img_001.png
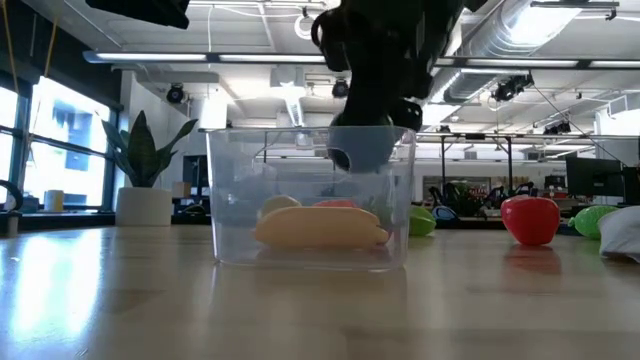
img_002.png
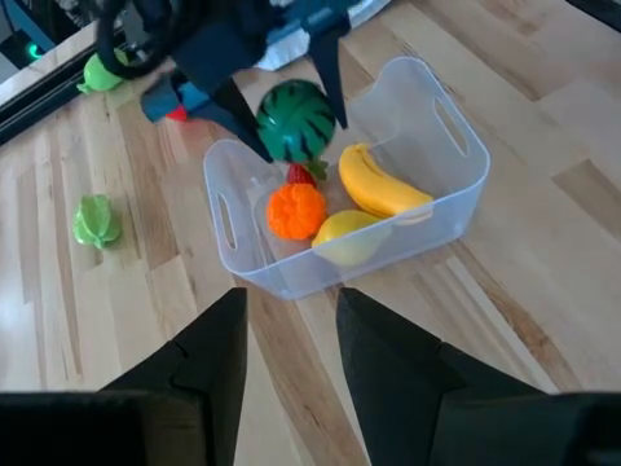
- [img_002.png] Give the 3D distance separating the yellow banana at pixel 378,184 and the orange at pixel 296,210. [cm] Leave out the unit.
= 7.1
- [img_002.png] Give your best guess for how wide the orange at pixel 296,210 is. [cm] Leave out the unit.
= 5.2
